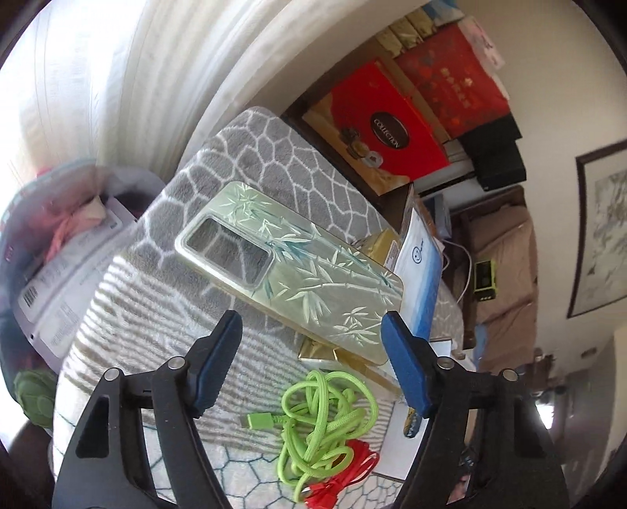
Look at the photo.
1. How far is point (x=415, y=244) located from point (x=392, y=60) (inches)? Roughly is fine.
The direct distance between point (x=415, y=244) and point (x=392, y=60) works out to 19 in.
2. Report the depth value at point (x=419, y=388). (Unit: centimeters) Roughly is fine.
From the viewpoint of this photo, point (x=419, y=388) is 7 cm away.
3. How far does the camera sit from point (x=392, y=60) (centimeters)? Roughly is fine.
From the lens, point (x=392, y=60) is about 42 cm away.
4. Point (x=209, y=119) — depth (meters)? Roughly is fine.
Point (x=209, y=119) has a depth from the camera of 0.24 m.
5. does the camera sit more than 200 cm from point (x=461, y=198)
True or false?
false
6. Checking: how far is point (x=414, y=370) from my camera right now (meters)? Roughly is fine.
The range from the camera to point (x=414, y=370) is 0.07 m.
